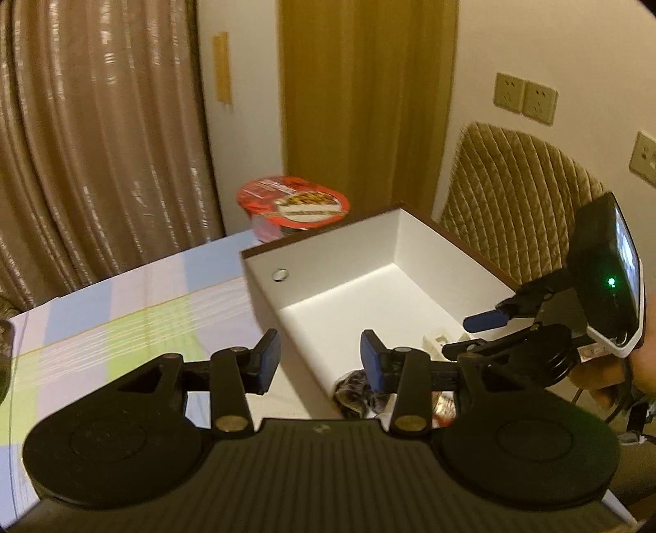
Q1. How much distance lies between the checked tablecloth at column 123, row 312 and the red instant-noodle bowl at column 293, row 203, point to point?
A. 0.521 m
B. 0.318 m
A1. B. 0.318 m

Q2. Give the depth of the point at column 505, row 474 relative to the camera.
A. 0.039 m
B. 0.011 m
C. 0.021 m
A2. A. 0.039 m

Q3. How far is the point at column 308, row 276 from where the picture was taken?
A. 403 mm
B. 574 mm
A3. A. 403 mm

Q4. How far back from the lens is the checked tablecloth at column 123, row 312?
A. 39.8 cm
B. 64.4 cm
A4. A. 39.8 cm

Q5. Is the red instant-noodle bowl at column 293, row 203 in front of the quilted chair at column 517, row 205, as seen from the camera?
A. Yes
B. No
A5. A. Yes

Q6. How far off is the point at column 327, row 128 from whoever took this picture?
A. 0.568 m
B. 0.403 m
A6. A. 0.568 m

